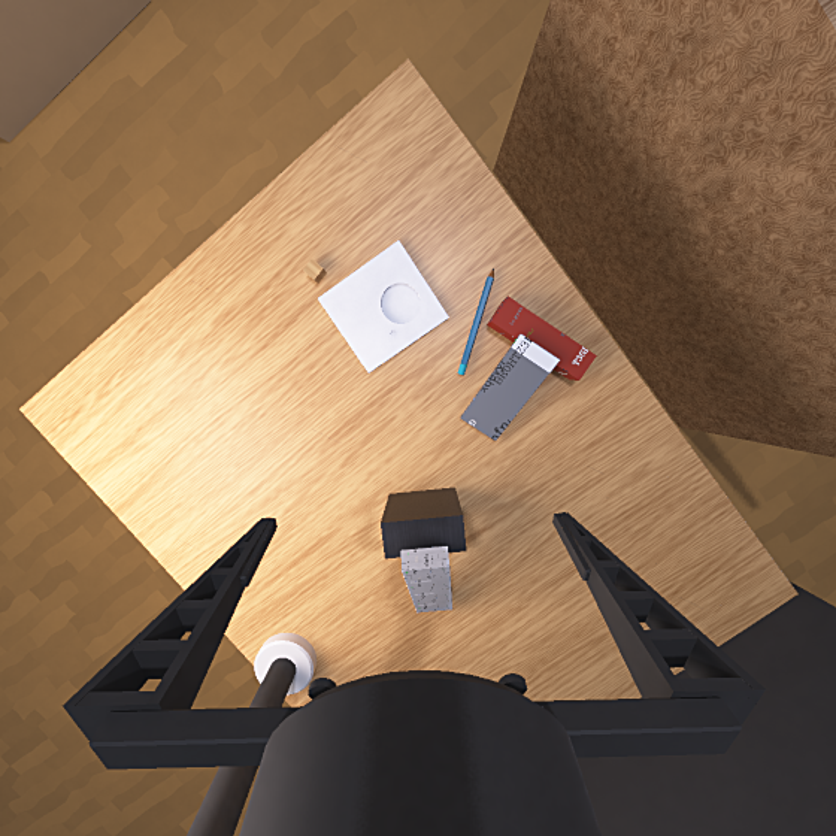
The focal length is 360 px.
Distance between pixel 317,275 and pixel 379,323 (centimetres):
10 cm
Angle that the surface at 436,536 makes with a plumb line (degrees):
90°
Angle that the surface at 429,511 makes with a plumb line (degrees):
1°
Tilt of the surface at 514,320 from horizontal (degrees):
0°
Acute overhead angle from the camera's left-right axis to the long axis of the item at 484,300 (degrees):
73°
